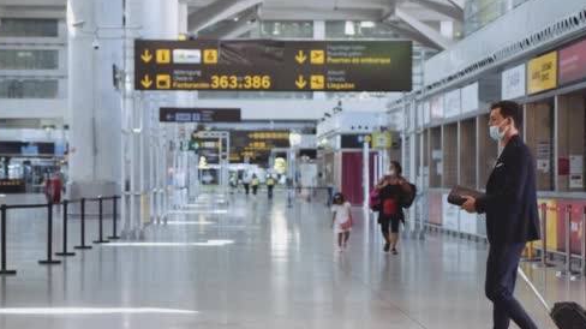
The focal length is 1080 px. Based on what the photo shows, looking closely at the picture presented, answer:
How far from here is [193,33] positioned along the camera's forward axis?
7620cm

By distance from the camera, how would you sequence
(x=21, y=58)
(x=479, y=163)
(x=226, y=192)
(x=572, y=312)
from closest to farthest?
1. (x=572, y=312)
2. (x=479, y=163)
3. (x=226, y=192)
4. (x=21, y=58)

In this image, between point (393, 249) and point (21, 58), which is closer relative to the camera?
point (393, 249)

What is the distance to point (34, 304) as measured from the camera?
11.4m

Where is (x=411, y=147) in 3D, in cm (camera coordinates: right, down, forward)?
(282, -42, 2588)

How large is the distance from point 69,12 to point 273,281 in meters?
23.6

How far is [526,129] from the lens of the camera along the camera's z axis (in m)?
18.8

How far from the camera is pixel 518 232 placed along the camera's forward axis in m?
7.42

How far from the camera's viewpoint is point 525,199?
24.6 feet

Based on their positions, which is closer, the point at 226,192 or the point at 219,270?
the point at 219,270

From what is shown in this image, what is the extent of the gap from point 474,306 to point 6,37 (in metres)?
70.2

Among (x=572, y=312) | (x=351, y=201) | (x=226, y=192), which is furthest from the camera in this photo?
(x=226, y=192)

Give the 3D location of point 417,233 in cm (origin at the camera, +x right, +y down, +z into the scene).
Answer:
(282, 157, 2459)

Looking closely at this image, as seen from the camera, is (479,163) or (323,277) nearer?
(323,277)

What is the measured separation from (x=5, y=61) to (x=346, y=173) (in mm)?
38201

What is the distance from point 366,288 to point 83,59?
2441cm

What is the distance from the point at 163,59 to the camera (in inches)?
1006

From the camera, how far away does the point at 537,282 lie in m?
13.9

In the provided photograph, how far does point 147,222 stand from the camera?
30.6 meters

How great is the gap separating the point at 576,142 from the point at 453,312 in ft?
24.3

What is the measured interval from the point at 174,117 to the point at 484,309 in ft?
90.1

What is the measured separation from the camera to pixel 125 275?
1476 centimetres

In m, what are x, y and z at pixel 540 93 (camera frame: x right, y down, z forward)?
(4.12, -1.19, 18.00)
